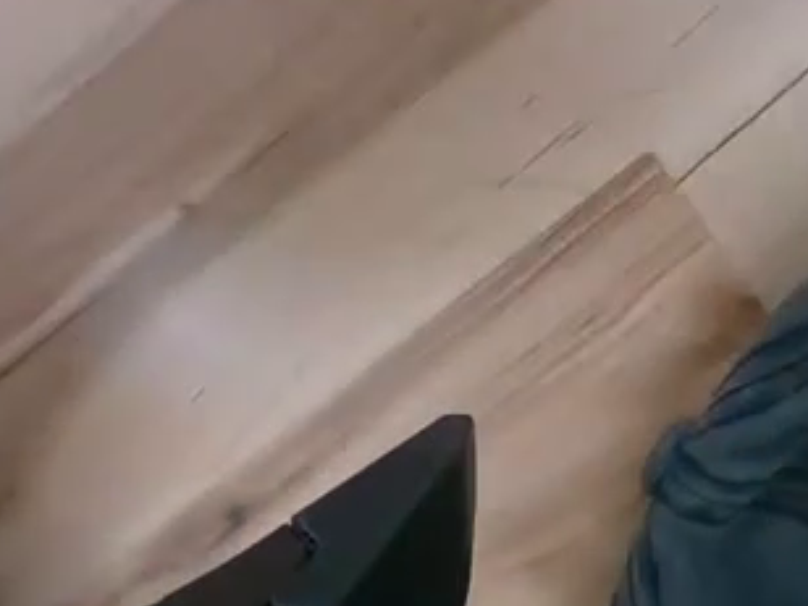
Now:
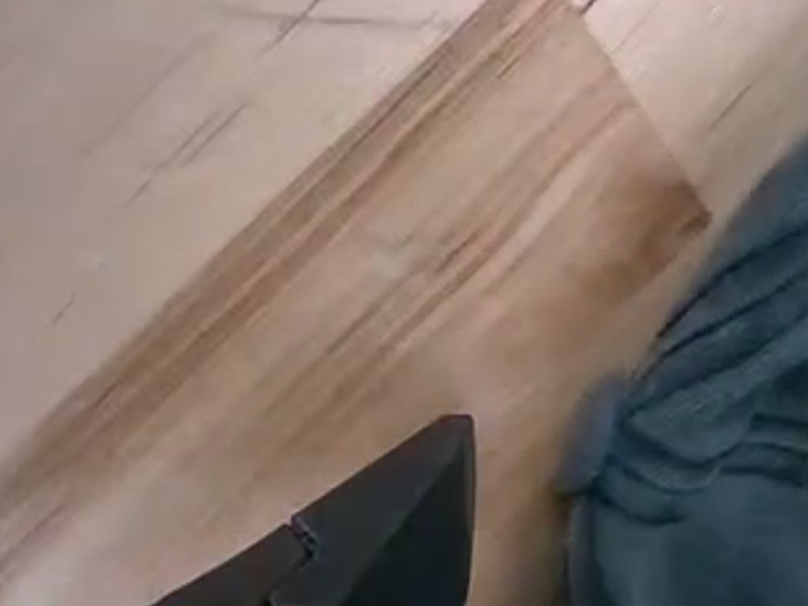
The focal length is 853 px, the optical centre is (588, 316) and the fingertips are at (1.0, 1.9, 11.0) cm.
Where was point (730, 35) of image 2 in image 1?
[788, 199]
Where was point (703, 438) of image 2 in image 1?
[732, 465]
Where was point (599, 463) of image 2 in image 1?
[660, 472]
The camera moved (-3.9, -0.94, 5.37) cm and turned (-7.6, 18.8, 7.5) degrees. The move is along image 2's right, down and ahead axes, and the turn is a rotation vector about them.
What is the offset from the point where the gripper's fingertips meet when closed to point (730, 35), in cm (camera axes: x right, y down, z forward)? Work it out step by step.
In image 1: (788, 199)
Lens distortion: small
Without the rotation = (788, 199) rotated by (7.6, -18.8, -7.5) degrees = (482, 77)
Shift in x = 482 - 730 = -248 px
Pixels from centre = 482 - 588 = -106 px
Depth = (focal length · move right - pixels from centre · move ahead) / shift = (853 · (-3.9) - (-106) · 5.37) / (-248) = (-3326.7 - (-569.22)) / (-248) = -2757.48 / (-248) = 11.1 cm
Right of the camera = (x - centre x) · depth / focal length = (730 - 588) · 11.1 / 853 = 1.8 cm
Down from the camera = (y - centre y) · depth / focal length = (35 - 316) · 11.1 / 853 = -3.7 cm
Offset = (right, down, depth) - fingertips = (1.8, -3.7, 11.1) - (1.0, 1.9, 11.0) = (0.8, -5.6, 0.1) cm
Is that point where the fingertips would close? no
